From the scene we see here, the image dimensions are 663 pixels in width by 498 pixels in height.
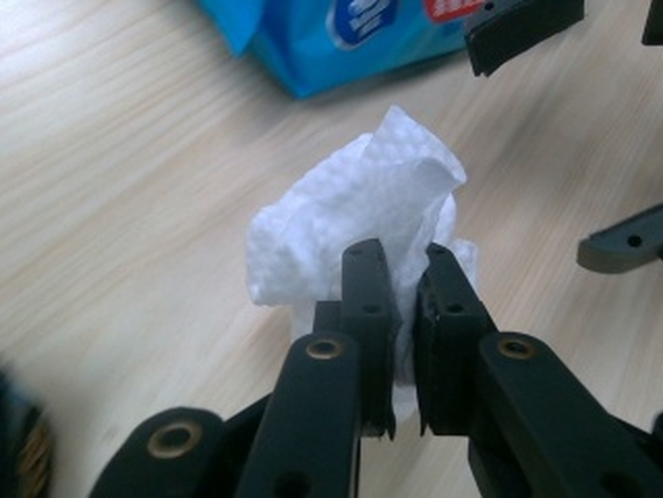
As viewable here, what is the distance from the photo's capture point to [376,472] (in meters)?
0.137

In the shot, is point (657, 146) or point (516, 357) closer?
point (516, 357)

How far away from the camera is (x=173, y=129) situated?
0.178m

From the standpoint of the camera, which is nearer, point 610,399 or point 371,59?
point 610,399

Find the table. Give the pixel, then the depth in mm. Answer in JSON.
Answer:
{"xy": [65, 187], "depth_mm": 160}

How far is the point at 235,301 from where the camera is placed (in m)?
0.153

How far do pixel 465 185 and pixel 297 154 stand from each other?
7.3cm

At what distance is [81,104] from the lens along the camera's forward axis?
6.92 inches

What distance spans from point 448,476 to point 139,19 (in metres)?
0.219

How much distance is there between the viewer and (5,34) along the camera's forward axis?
0.184 metres

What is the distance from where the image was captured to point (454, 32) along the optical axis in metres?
0.207

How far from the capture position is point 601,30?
0.879ft

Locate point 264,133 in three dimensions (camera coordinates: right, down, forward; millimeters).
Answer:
(-27, -47, 185)

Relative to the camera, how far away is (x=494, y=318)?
0.167 meters

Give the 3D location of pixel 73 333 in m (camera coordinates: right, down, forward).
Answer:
(-0.078, 0.026, 0.140)

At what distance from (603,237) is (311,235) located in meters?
0.075

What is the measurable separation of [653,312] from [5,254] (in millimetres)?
243

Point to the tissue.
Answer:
[357,223]

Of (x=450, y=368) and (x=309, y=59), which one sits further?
(x=309, y=59)
